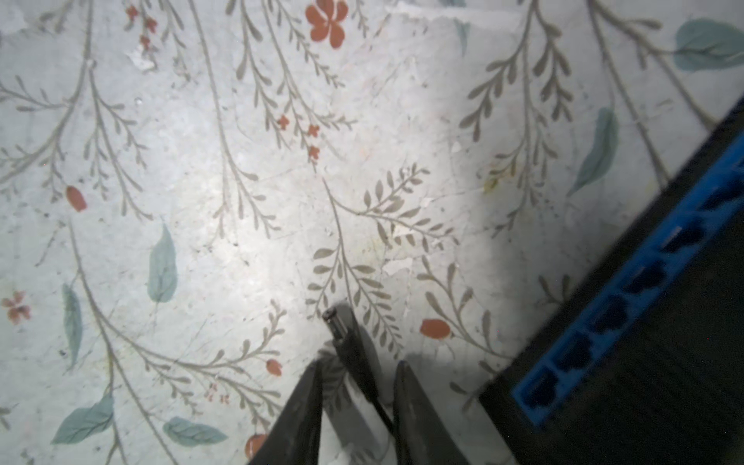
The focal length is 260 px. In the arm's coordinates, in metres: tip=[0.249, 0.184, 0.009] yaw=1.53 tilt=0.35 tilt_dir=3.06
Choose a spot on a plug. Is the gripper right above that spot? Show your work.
Plug: at (349, 342)
Where the gripper would land: (355, 375)
Offset right in the picture ≈ -0.001 m
Offset up in the picture ≈ 0.012 m
Picture right, in the arm's axes = (cos(yaw), sin(yaw)) = (cos(1.53), sin(1.53)) = (0.041, 0.999)
Picture up, in the arm's axes = (-sin(yaw), cos(yaw)) = (-0.999, 0.041)
Move = offset right × picture right + offset up × picture up = -0.001 × (0.041, 0.999) + 0.012 × (-0.999, 0.041) = (-0.012, -0.001) m
Goal = tip + move = (0.249, 0.184) + (-0.012, -0.001) = (0.237, 0.183) m
Distance to move = √((-0.012)² + (-0.001)²) = 0.012 m
Lined up (within 0.02 m)? 0.012 < 0.02, so yes
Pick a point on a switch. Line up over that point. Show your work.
Switch: at (663, 362)
Where the gripper would land: (355, 375)
Offset right in the picture ≈ 0.079 m
Offset up in the picture ≈ 0.021 m
Picture right, in the arm's axes = (cos(yaw), sin(yaw)) = (cos(1.53), sin(1.53)) = (0.041, 0.999)
Picture up, in the arm's axes = (-sin(yaw), cos(yaw)) = (-0.999, 0.041)
Move = offset right × picture right + offset up × picture up = 0.079 × (0.041, 0.999) + 0.021 × (-0.999, 0.041) = (-0.018, 0.080) m
Goal = tip + move = (0.249, 0.184) + (-0.018, 0.080) = (0.231, 0.264) m
Distance to move = √((-0.018)² + 0.080²) = 0.082 m
Lined up before moving (within 0.02 m)? 0.082 ≥ 0.02, so no
